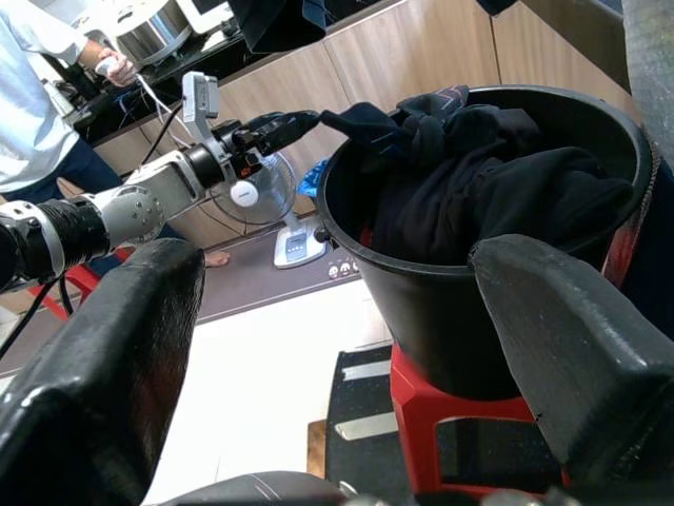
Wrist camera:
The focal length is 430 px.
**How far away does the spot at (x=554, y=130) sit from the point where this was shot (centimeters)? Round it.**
I'd estimate 46 cm.

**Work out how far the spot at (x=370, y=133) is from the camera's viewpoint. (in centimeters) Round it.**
46 cm from the camera.

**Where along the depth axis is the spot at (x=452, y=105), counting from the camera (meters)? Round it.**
0.48 m from the camera.

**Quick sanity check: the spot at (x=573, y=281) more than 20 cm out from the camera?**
no

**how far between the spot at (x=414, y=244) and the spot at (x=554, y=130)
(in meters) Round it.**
Estimated: 0.21 m.

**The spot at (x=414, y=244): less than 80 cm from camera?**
yes

